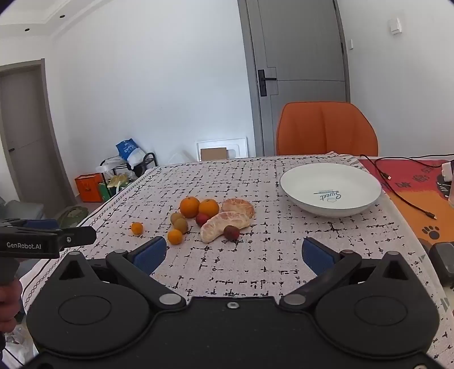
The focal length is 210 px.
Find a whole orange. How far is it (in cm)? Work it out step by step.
Pixel: (189, 204)
Edges: (188, 217), (190, 196)
Apparent size = √((190 - 188)² + (217 - 196)²) = 21 px
Actual size ≈ 4.0 cm
Distance from the camera = focal length × actual size / apparent size = 210 × 4.0 / 21 = 40.0 cm
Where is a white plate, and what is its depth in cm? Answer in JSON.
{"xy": [330, 190], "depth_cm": 41.9}
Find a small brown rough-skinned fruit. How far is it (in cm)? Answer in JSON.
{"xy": [230, 232], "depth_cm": 32.1}
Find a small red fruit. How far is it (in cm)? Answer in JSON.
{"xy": [202, 218], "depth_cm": 36.5}
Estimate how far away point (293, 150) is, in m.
0.833
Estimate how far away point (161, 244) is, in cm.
11.9
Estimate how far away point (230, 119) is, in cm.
182.1
